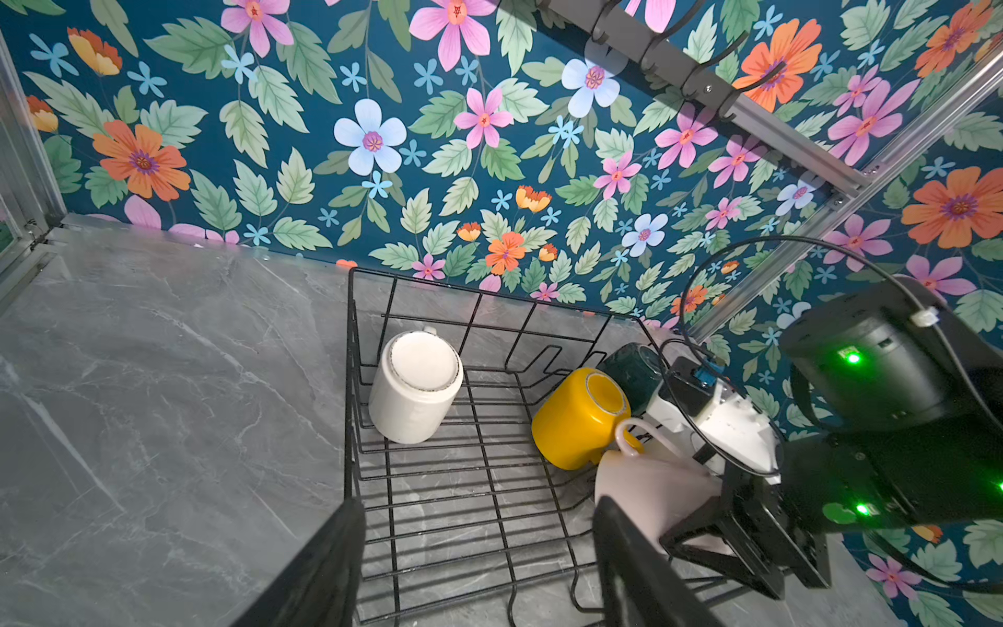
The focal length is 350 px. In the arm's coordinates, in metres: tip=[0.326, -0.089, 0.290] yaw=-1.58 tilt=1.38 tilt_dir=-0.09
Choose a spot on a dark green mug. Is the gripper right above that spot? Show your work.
Dark green mug: pixel (636, 369)
Where the gripper would land: below the image
Error right in the image ≈ 0.264 m
Error up in the image ≈ 0.258 m
Image right, in the arm's axes = (cos(yaw), sin(yaw)) = (cos(-1.58), sin(-1.58)) = (-0.009, -1.000)
Image up, in the arm's axes = (-sin(yaw), cos(yaw)) = (1.000, -0.009)
Move = error right * image right + error up * image up = 0.264 * (-0.009, -1.000) + 0.258 * (1.000, -0.009) = (0.256, -0.266) m
New position = tip + move = (0.326, -0.089) + (0.256, -0.266) = (0.582, -0.355) m
Length of the move = sqrt(0.256^2 + (-0.266)^2) = 0.369 m
Lined up (within 0.02 m)? 0.369 >= 0.02, so no
